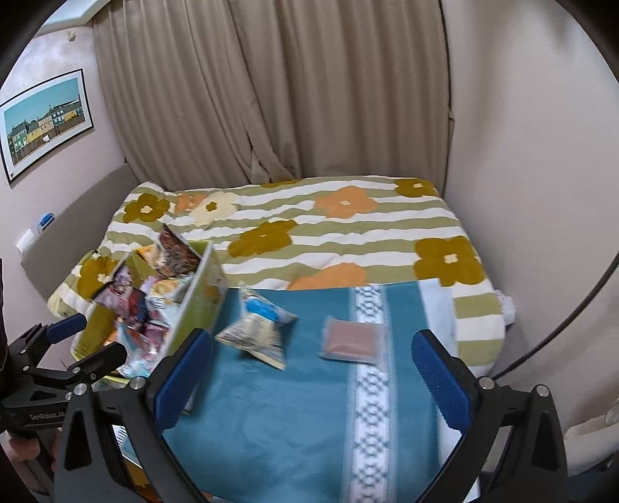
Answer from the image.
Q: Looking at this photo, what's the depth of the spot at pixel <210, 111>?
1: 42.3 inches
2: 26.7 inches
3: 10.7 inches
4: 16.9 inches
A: 1
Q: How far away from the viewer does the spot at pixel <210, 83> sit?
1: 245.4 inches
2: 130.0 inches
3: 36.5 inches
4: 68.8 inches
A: 3
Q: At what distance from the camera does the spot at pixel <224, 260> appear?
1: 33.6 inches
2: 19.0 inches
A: 1
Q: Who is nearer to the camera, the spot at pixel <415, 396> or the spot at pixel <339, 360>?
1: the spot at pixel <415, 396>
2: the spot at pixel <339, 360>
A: 1
